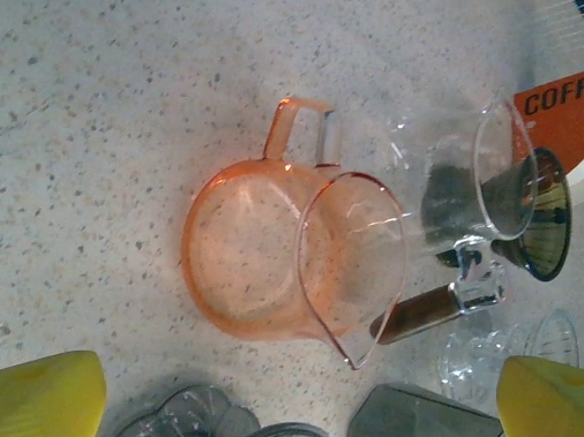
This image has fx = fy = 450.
Input: Could you check if the point at (x=441, y=353) is closer to the camera than 0.7 m?
(A) No
(B) Yes
Output: B
Input: Give me the depth of the point at (x=227, y=12).
(A) 0.954 m
(B) 0.622 m
(C) 0.405 m
(D) 0.264 m
Output: D
Input: Estimate how far the point at (x=287, y=197) lies from the point at (x=345, y=13) in the physical scene.
(A) 0.256 m
(B) 0.149 m
Output: B
Input: How far away from the viewer does the point at (x=515, y=82) sit?
(A) 0.938 m
(B) 0.507 m
(C) 0.274 m
(D) 0.148 m
Output: B
